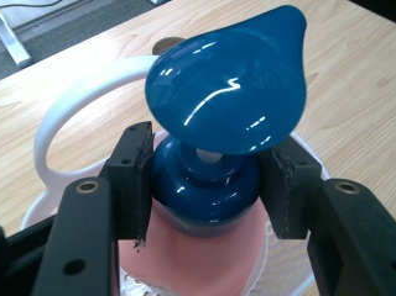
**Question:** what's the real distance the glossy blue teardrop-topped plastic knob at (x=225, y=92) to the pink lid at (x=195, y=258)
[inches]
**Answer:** About 2.4 in apart.

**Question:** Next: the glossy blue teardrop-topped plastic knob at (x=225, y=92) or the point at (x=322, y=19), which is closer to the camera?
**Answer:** The glossy blue teardrop-topped plastic knob at (x=225, y=92), it seems.

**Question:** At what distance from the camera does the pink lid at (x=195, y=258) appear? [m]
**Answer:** Maybe 0.089 m.

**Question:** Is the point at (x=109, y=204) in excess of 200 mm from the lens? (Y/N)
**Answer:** N.

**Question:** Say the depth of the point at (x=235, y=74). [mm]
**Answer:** I'd estimate 51 mm.

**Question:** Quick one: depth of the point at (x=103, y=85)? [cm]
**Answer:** Estimated at 9.4 cm.

